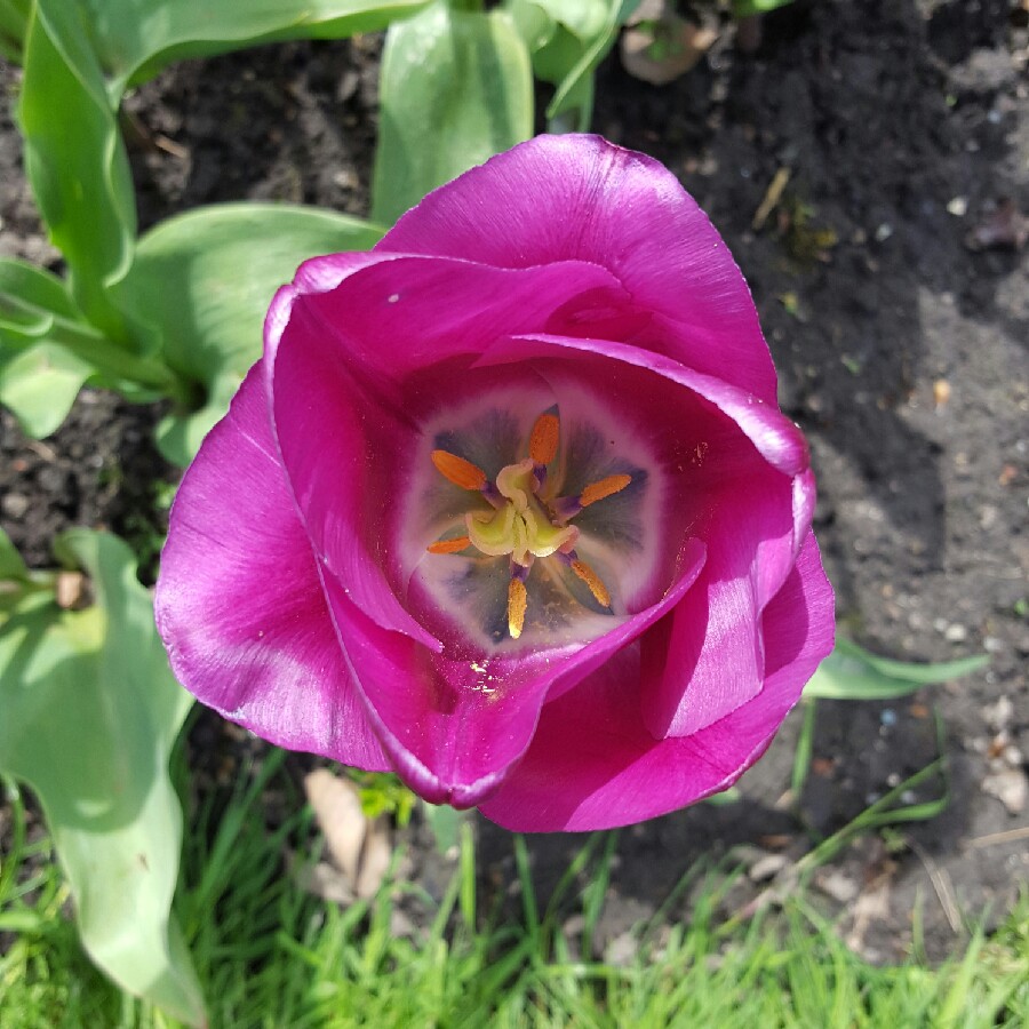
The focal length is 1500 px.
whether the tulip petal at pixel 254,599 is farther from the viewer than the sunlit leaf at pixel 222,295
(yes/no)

No.

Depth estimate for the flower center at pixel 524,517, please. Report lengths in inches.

8.2 in.

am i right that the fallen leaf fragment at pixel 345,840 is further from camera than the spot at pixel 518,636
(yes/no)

Yes.

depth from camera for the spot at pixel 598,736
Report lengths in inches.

7.5 in.

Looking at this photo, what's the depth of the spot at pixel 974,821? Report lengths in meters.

0.328 m.

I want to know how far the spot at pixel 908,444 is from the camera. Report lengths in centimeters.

31.9 cm.

